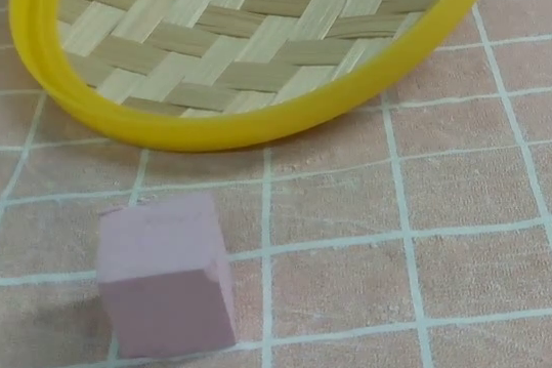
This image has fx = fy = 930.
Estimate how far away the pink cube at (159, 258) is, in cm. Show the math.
Real size ≈ 4.9 cm
Opposite edges: (147, 203), (181, 356)
Size in the image = √((181 - 147)² + (356 - 203)²) = 157 px
Distance = focal length · real size / size in the image = 930 · 4.9 / 157 = 29.0 cm
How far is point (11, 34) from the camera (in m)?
0.45
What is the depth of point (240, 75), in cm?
38.2
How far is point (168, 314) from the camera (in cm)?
27.7
